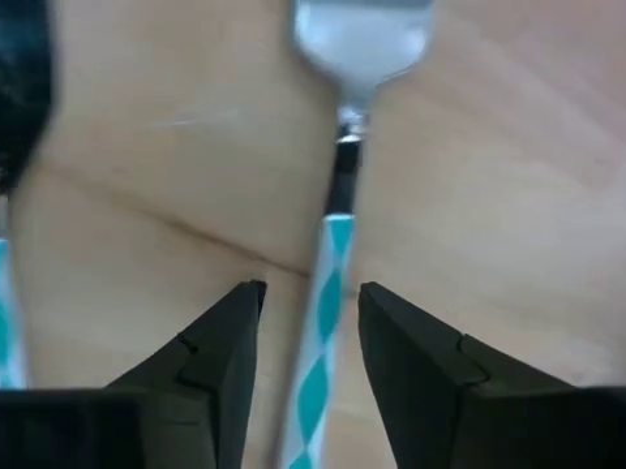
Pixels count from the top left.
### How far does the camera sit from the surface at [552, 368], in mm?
It's about 145 mm away.

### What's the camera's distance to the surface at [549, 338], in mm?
The surface at [549, 338] sits about 138 mm away.

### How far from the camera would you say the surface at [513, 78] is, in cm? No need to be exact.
That's 10 cm.

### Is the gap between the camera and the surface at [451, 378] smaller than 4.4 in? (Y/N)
Y

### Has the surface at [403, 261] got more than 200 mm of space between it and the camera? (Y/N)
N

